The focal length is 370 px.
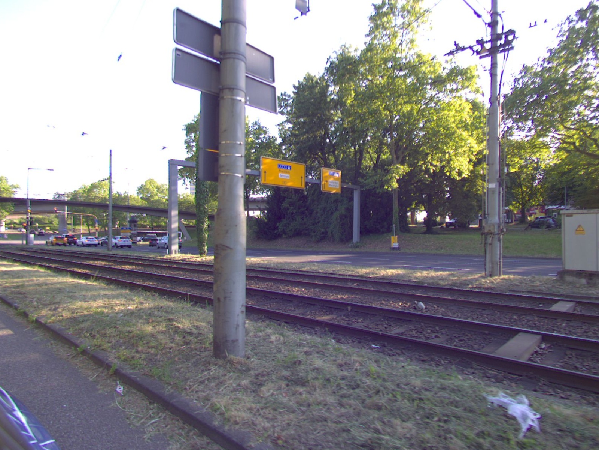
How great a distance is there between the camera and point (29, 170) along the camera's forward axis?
167 ft

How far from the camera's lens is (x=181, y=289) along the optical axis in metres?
10.9

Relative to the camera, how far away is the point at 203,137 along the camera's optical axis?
13.1 feet

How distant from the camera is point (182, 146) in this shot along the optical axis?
61524mm

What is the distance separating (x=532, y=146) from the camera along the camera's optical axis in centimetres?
2674

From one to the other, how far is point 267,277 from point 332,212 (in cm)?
2790

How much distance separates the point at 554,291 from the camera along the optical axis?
27.7 ft

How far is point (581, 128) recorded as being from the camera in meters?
21.0

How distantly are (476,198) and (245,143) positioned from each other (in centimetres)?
3879

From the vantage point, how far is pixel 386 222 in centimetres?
4249

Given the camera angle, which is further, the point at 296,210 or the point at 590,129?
the point at 296,210

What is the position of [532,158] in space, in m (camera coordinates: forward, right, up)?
(27.21, 17.43, 4.84)

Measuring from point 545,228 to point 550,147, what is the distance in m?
16.3

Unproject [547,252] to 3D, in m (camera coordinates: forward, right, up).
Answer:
(24.49, 16.70, -1.77)

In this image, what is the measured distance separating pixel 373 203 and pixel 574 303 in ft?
98.5

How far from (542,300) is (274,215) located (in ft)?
130

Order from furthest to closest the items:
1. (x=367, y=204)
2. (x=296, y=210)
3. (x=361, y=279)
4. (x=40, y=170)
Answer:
(x=40, y=170) > (x=296, y=210) > (x=367, y=204) > (x=361, y=279)

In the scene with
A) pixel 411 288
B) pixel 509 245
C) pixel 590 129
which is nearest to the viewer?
pixel 411 288

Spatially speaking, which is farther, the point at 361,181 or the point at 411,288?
the point at 361,181

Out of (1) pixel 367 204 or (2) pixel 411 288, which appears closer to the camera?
(2) pixel 411 288

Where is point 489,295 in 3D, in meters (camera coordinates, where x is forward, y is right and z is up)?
(8.59, 4.45, -1.60)

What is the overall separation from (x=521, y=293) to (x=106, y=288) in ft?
35.4

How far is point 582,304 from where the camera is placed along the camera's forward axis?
290 inches
